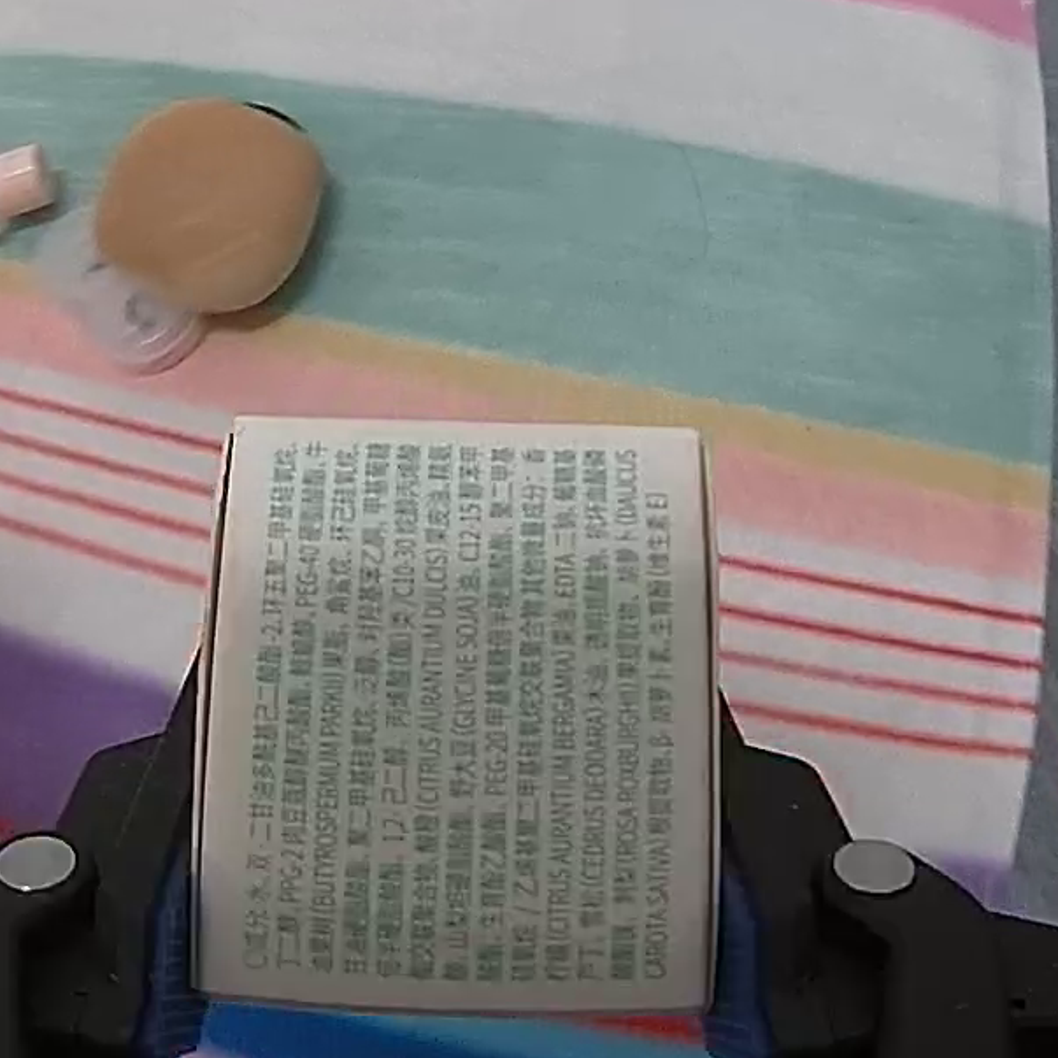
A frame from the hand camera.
From this photo, how wide is the cardboard box at pixel (458, 641)? Measure in centimetres. Answer: 4.2
In terms of distance to the camera, which is greater: the striped cloth or the cardboard box at pixel (458, 641)? Answer: striped cloth
How far is the striped cloth at pixel (644, 158) located from the cardboard box at pixel (458, 641)? Measure in centimetres. Answer: 25.4
